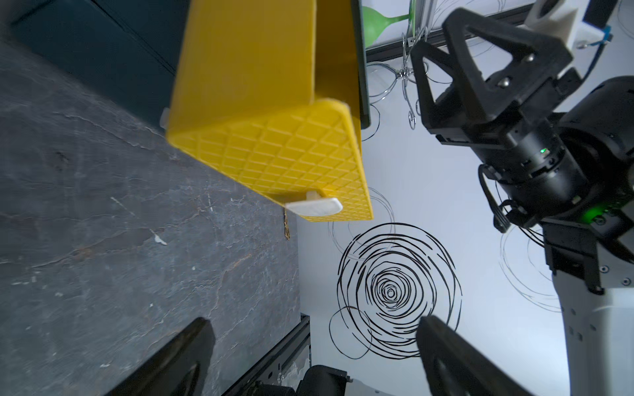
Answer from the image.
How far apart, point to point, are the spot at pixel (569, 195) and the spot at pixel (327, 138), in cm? 26.4
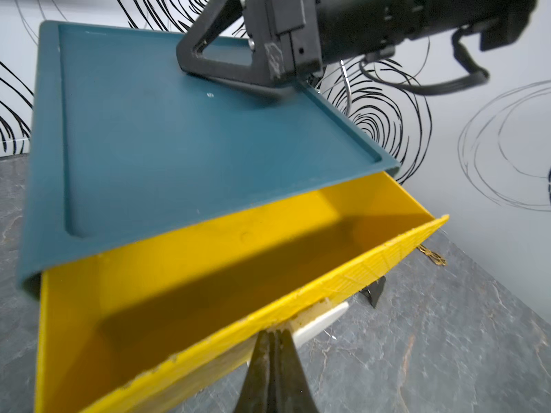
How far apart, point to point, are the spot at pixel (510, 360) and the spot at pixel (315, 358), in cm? 29.1
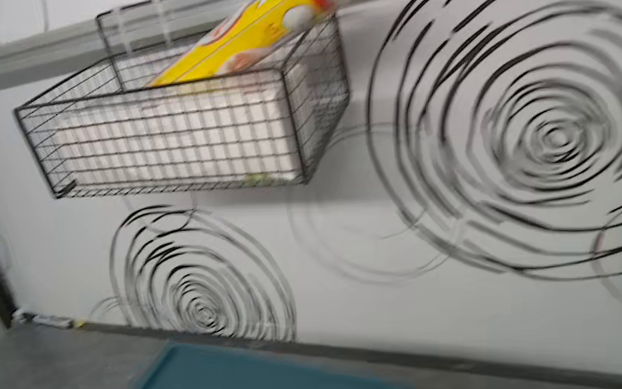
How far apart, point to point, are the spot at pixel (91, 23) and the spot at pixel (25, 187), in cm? 33.5
